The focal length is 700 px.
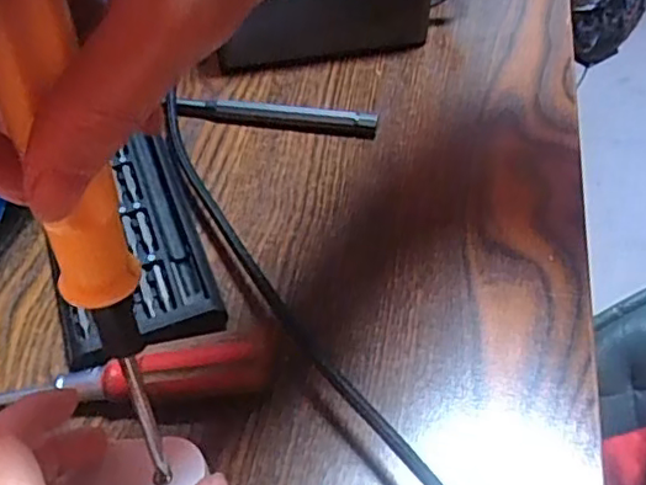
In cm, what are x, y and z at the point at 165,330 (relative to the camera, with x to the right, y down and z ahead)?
(-6.4, 3.6, 28.6)

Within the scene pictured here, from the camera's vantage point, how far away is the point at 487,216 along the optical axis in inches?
13.33

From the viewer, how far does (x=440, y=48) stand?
0.424 meters

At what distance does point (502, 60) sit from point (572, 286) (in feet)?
0.533

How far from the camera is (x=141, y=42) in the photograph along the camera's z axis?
0.424 feet

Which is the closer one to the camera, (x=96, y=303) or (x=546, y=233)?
(x=96, y=303)

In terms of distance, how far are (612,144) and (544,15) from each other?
948 mm

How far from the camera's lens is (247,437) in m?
0.273

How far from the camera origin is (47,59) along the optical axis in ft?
0.457

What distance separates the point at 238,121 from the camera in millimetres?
387

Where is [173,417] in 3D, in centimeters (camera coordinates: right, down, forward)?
(-5.9, 6.9, 27.8)

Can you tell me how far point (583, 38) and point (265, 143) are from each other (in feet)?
4.031

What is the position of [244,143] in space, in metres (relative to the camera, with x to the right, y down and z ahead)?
(-0.042, -0.054, 0.379)

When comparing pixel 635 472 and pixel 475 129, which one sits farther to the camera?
pixel 635 472

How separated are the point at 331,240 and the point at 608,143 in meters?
1.119

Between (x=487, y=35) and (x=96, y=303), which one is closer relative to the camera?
(x=96, y=303)

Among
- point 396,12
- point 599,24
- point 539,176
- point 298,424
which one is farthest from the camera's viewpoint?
point 599,24

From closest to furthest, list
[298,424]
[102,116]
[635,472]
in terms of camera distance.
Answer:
[102,116] → [298,424] → [635,472]

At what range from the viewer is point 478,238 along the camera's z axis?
32.9 cm

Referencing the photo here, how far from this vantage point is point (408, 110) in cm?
39.0

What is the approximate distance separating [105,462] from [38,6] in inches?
6.11

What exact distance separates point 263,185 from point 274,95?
73 mm

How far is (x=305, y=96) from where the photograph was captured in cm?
40.8
